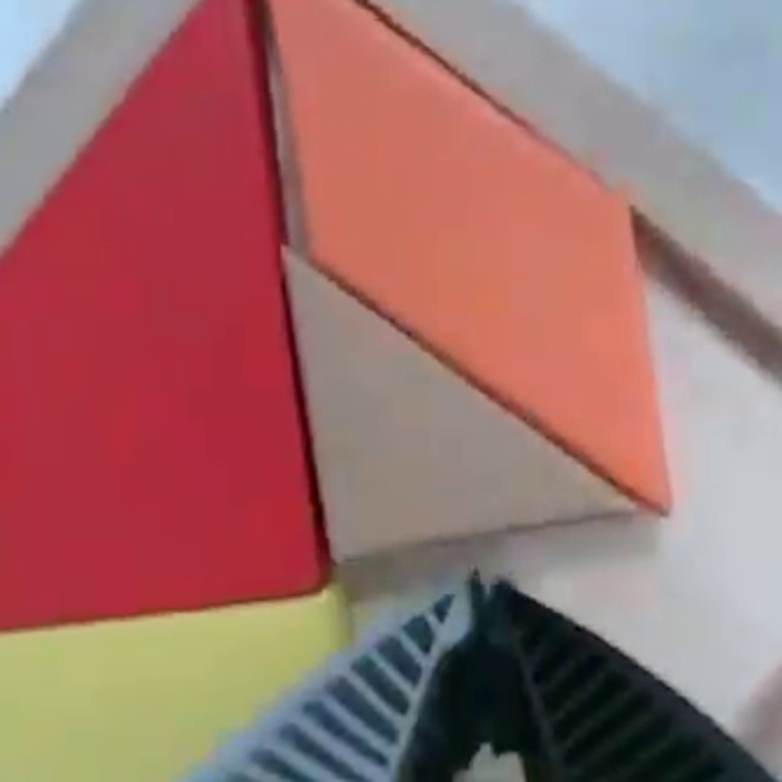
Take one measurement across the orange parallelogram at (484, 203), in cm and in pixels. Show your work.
Physical span ~ 2.5 cm
Opposite edges: (392, 321), (537, 137)
Span in the image = sqrt((537 - 392)**2 + (321 - 137)**2) = 234 px
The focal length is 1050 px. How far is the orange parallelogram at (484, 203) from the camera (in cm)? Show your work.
Depth = focal length * physical span / span in the image = 1050 * 2.5 / 234 = 11.2 cm
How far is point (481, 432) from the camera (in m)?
0.113
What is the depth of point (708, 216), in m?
0.118
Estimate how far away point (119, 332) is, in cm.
11.3
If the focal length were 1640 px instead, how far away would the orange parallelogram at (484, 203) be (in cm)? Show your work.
Depth = focal length * physical span / span in the image = 1640 * 2.5 / 234 = 17.5 cm
